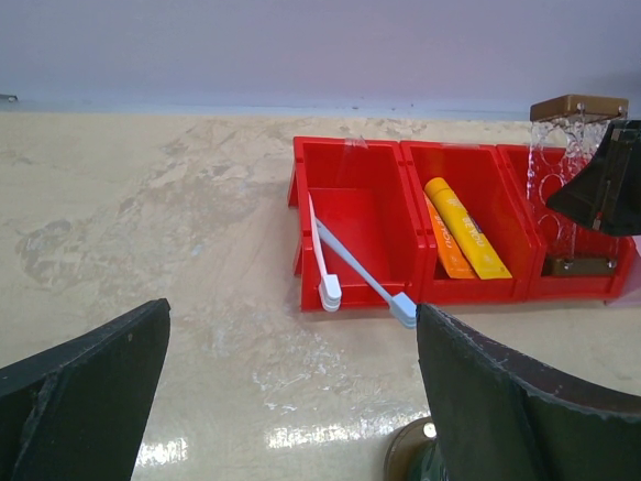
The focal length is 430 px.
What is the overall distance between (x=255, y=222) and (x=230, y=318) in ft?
0.386

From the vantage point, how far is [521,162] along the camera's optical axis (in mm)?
509

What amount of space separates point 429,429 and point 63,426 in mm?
347

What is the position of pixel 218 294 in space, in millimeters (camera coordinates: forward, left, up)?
(436, 105, -55)

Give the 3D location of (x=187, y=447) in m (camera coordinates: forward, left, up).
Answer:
(0.359, 0.113, -0.176)

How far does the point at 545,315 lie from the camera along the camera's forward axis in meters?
0.489

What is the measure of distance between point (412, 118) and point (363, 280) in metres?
0.296

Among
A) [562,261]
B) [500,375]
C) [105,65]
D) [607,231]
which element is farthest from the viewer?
[105,65]

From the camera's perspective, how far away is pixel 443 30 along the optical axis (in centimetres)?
56.1

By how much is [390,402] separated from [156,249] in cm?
28.4

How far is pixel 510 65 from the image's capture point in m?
0.624

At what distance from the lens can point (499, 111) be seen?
686mm

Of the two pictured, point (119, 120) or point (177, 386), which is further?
point (119, 120)

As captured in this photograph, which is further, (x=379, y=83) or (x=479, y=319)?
(x=379, y=83)

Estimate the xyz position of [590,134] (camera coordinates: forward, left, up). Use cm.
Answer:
(47.3, -29.9, 11.7)

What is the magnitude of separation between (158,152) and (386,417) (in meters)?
0.396

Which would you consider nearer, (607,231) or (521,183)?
(607,231)

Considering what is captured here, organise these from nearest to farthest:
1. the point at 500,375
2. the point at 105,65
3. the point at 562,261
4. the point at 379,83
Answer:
1. the point at 500,375
2. the point at 562,261
3. the point at 105,65
4. the point at 379,83

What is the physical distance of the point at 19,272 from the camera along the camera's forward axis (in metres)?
0.414

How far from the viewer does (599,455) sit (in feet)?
0.181

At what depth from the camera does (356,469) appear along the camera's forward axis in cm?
37.3

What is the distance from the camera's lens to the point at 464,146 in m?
0.498

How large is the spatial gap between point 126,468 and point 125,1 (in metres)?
0.512
